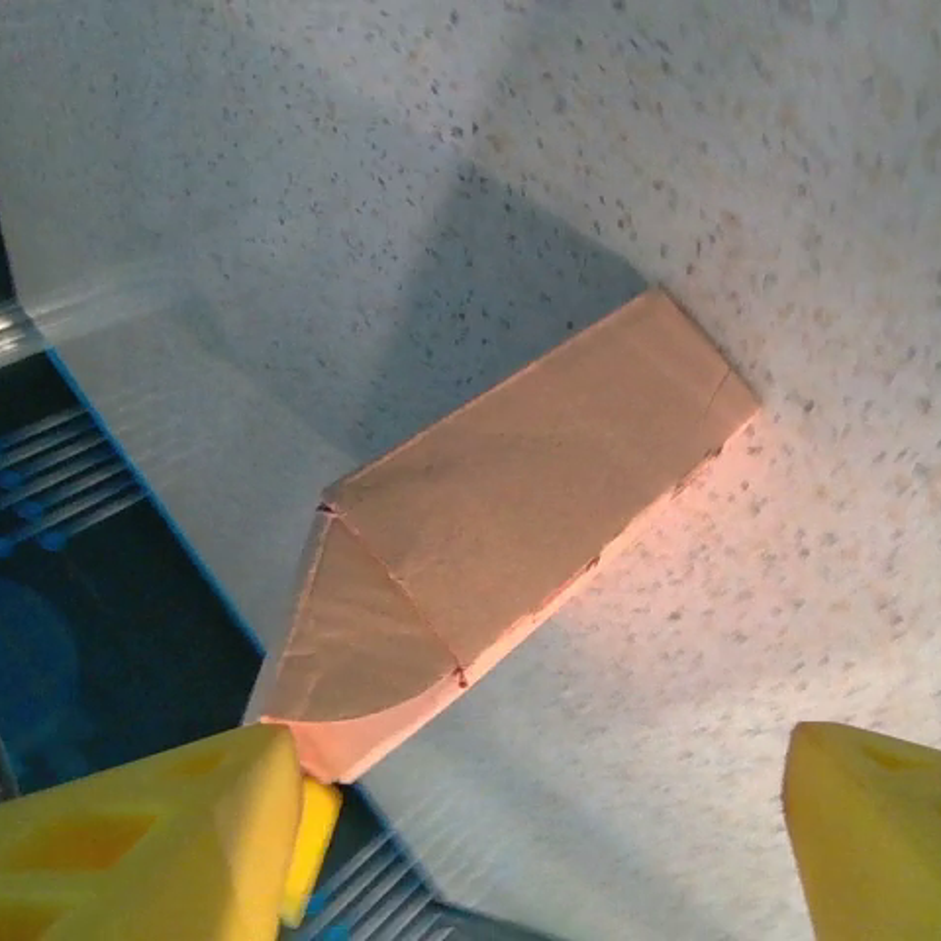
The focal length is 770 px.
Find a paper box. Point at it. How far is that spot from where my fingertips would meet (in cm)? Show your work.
Where the fingertips would meet: at (541, 763), depth ≈ 9.3 cm
Paper box: at (451, 544), depth ≈ 14.0 cm
Forward = object depth - fingertip depth = 14.0 - 9.3 = 4.7 cm
Right of the fingertips ≈ -1.6 cm
Down from the fingertips ≈ -2.3 cm
Distance = √(forward² + right² + down²) = √(4.7² + (-1.6)² + (-2.3)²) = 5.5 cm
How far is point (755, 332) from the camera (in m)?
0.178
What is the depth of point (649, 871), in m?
0.365
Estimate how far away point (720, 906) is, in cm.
33.1
